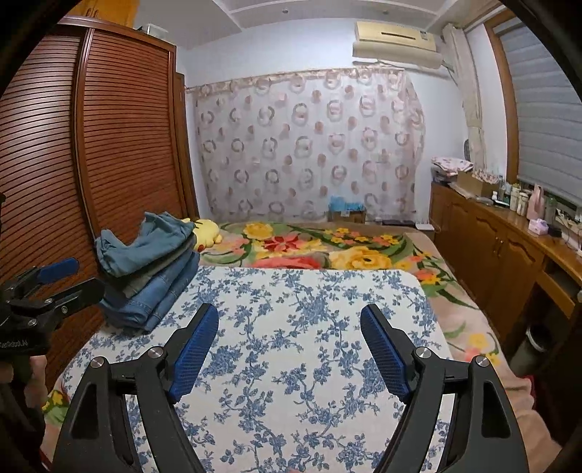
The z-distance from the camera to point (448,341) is 53.4 cm.
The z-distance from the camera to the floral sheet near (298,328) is 37.9 cm.
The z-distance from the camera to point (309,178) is 212.0 cm.
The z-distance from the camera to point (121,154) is 79.0 cm.
